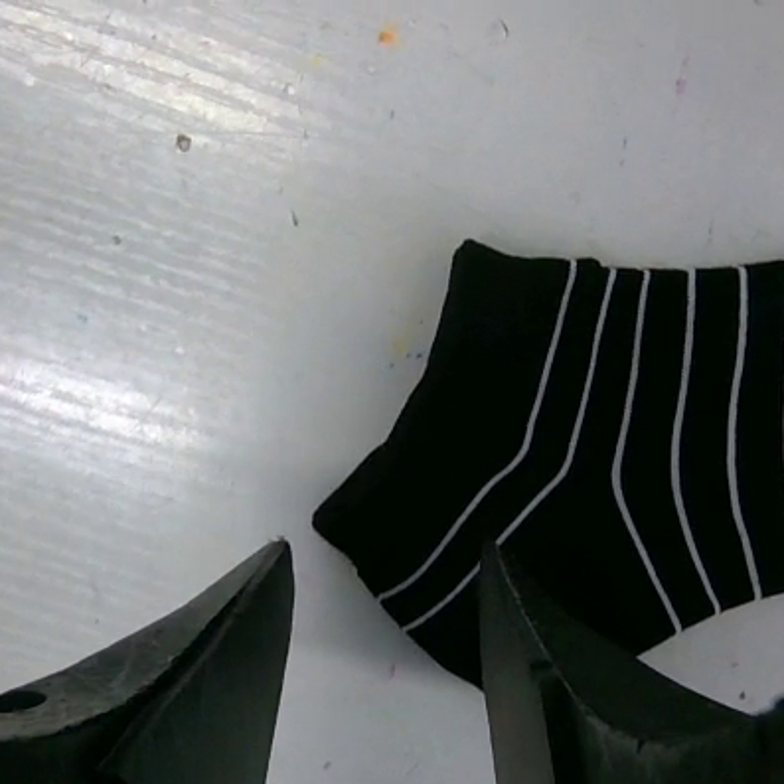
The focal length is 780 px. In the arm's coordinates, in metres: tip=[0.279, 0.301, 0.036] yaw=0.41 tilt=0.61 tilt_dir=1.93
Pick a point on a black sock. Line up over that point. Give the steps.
Black sock: pixel (711, 435)
Where the gripper would land: (384, 529)
Offset right in the image ~ 0.071 m
Offset up in the image ~ 0.019 m
Image right, in the arm's axes = (cos(yaw), sin(yaw)) = (cos(0.41), sin(0.41)) = (0.917, 0.399)
Image up, in the arm's axes = (-sin(yaw), cos(yaw)) = (-0.399, 0.917)
Move = offset right * image right + offset up * image up = 0.071 * (0.917, 0.399) + 0.019 * (-0.399, 0.917) = (0.058, 0.046) m
New position = tip + move = (0.279, 0.301) + (0.058, 0.046) = (0.337, 0.347) m
Distance to move = sqrt(0.058**2 + 0.046**2) = 0.074 m
Lined up before the move (within 0.02 m)? 0.074 >= 0.02, so no
